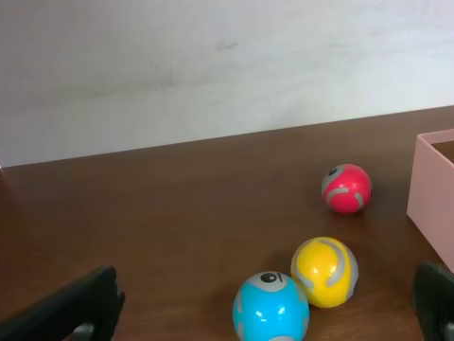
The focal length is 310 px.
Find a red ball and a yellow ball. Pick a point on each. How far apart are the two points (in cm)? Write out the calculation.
Red ball: at (347, 183), depth ≈ 34.8 cm
Yellow ball: at (323, 263), depth ≈ 24.8 cm
Difference across the image ≈ 7.5 cm
Depth difference = 34.8 − 24.8 = 10.0 cm
Straight-line distance = √(difference across the image² + depth difference²) = √(7.5² + 10.0²) = 12.5 cm
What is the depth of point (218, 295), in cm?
29.8
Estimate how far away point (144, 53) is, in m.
0.543
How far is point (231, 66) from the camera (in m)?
0.561
